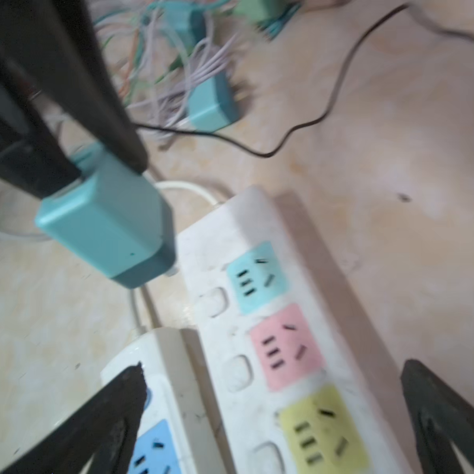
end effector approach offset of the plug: 2.1 cm
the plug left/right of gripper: Left
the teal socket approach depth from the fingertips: 7.6 cm
